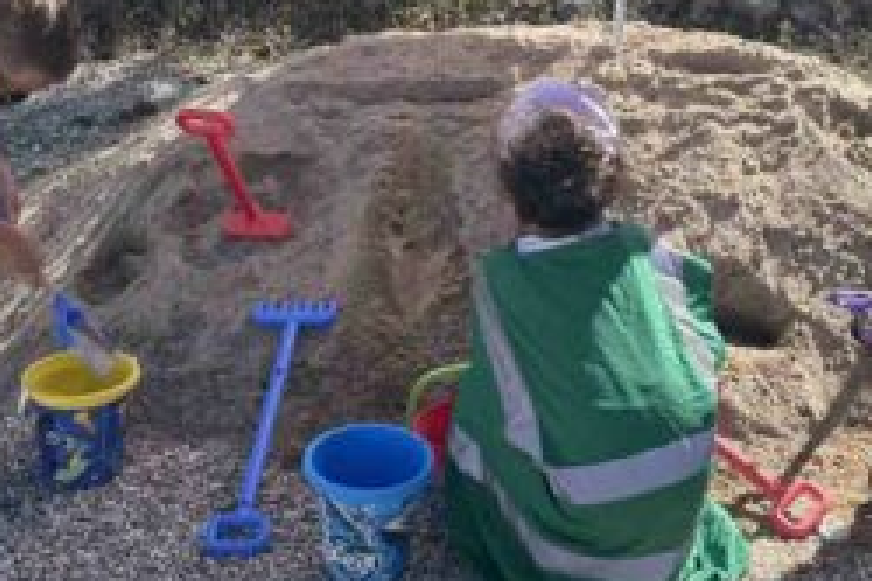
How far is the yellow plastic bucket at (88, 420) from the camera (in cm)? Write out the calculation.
Opposite edges: (67, 349), (67, 490)
Physical size ≈ 30.2 cm
Size in pixels = 490 - 349 = 141 px
Focal length ≈ 1610 px
Distance = focal length * physical size / size in pixels = 1610 * 30.2 / 141 = 344.8 cm
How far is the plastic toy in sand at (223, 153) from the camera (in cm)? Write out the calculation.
Opposite edges: (190, 106), (267, 241)
Physical size ≈ 38.6 cm
Size in pixels = sqrt((267 - 190)^2 + (241 - 106)^2) = 155 px
Distance = focal length * physical size / size in pixels = 1610 * 38.6 / 155 = 400.9 cm
